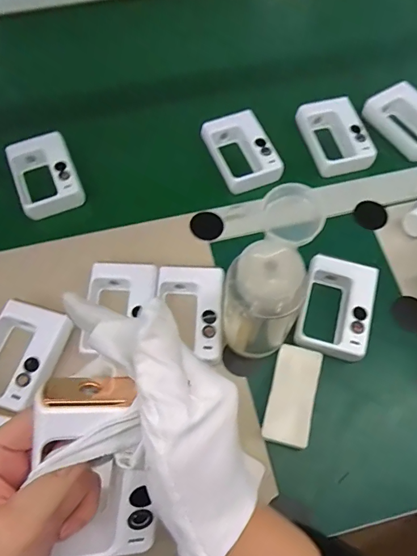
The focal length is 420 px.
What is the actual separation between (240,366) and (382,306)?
161mm

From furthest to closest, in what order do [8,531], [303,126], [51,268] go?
[303,126]
[51,268]
[8,531]

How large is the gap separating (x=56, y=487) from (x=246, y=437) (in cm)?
20.8

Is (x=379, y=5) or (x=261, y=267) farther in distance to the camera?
(x=379, y=5)

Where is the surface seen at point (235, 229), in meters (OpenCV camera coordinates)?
(0.031, -0.054, 0.470)

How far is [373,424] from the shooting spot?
37.5 cm

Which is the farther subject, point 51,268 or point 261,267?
point 51,268

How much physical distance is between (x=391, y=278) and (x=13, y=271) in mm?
399

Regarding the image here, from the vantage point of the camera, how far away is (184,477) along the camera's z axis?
17.4cm

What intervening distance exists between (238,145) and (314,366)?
29.9 cm

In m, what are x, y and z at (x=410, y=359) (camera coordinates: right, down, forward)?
(0.198, 0.080, 0.400)

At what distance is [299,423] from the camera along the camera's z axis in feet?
1.18

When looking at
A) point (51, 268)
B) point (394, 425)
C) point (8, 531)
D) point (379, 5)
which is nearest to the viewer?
point (8, 531)

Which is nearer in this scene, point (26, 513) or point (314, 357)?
point (26, 513)

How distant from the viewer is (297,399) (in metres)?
0.37

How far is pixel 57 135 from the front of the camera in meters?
0.51

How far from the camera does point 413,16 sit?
33.55 inches

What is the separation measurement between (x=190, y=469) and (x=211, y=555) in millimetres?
41

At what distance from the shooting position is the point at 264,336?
1.173ft

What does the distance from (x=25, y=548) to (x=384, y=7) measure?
3.310 feet

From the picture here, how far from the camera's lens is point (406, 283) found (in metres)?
0.43

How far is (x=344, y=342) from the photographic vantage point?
38.2 centimetres

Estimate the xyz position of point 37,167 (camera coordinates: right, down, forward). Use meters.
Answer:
(-0.212, -0.137, 0.528)
